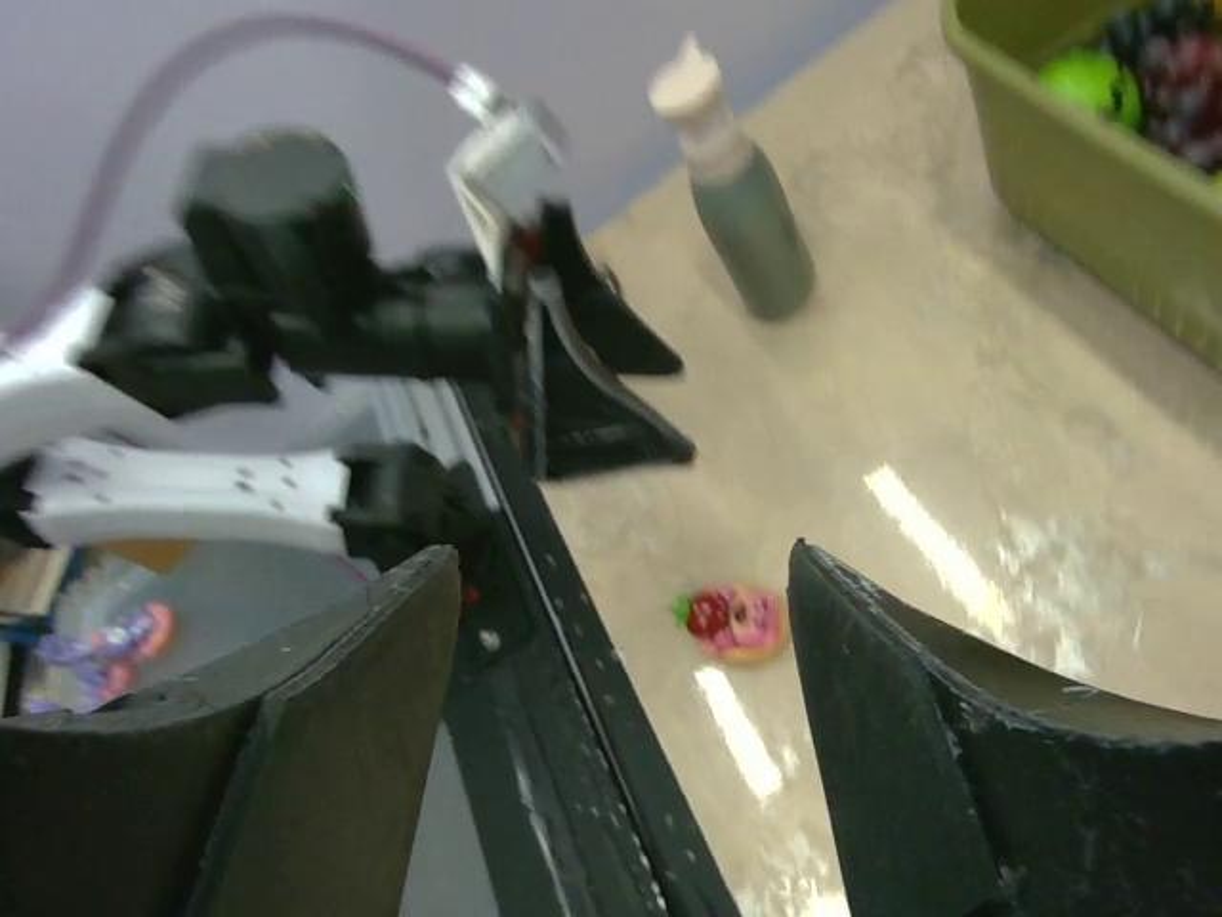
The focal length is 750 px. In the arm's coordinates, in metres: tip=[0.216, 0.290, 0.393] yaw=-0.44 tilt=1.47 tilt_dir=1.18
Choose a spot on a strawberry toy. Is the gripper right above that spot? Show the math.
Strawberry toy: pixel (736, 621)
Going straight down, the gripper lands at: (908, 819)
Gap right in the picture: about -0.077 m
Gap up in the picture: about 0.117 m
Picture right, in the arm's axes = (cos(yaw), sin(yaw)) = (cos(-0.44), sin(-0.44)) = (0.905, -0.426)
Picture up, in the arm's axes = (-sin(yaw), cos(yaw)) = (0.426, 0.905)
Move = gap right * picture right + gap up * picture up = -0.077 * (0.905, -0.426) + 0.117 * (0.426, 0.905) = (-0.020, 0.139) m
New position = tip + move = (0.216, 0.290) + (-0.020, 0.139) = (0.196, 0.429) m
Distance to move = sqrt((-0.020)^2 + 0.139^2) = 0.140 m
Lined up (within 0.02 m)? 0.140 >= 0.02, so no
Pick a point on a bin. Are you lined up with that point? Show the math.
Bin: pixel (1135, 214)
Going straight down, the gripper lands at: (908, 819)
Gap right in the picture: about 0.191 m
Gap up in the picture: about 0.263 m
Picture right, in the arm's axes = (cos(yaw), sin(yaw)) = (cos(-0.44), sin(-0.44)) = (0.905, -0.426)
Picture up, in the arm's axes = (-sin(yaw), cos(yaw)) = (0.426, 0.905)
Move = gap right * picture right + gap up * picture up = 0.191 * (0.905, -0.426) + 0.263 * (0.426, 0.905) = (0.285, 0.157) m
New position = tip + move = (0.216, 0.290) + (0.285, 0.157) = (0.501, 0.447) m
Distance to move = sqrt(0.285^2 + 0.157^2) = 0.325 m
Lined up (within 0.02 m)? 0.325 >= 0.02, so no
